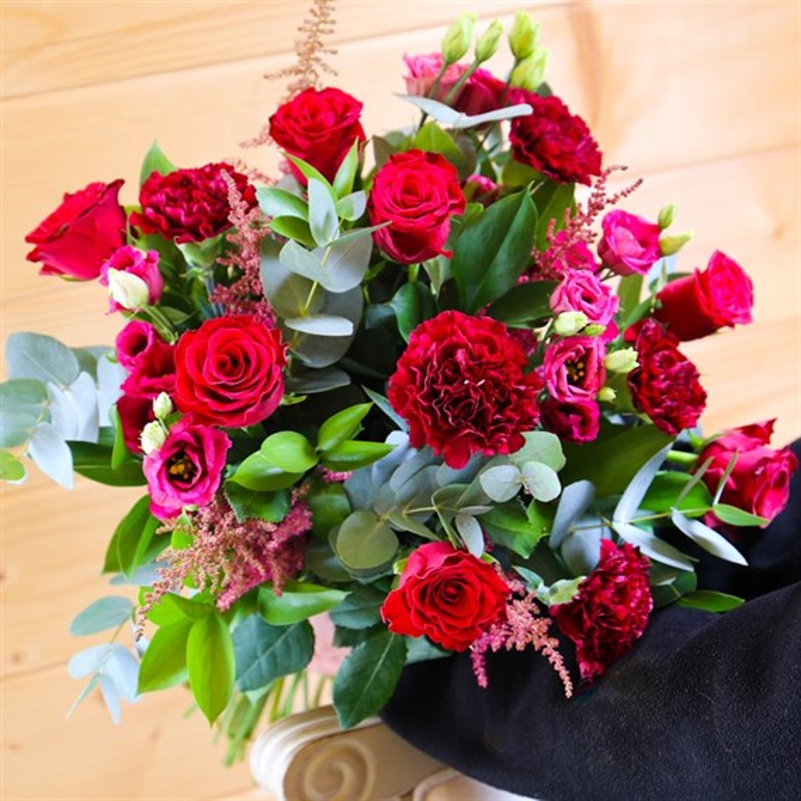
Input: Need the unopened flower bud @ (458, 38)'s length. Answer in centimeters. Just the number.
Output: 3
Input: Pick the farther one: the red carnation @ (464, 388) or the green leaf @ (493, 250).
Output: green leaf
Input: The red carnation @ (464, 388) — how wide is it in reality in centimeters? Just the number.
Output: 7
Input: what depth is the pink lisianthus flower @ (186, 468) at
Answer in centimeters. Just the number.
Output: 69
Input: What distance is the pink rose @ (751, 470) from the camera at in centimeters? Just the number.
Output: 79
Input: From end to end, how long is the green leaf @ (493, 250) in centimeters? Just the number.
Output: 7
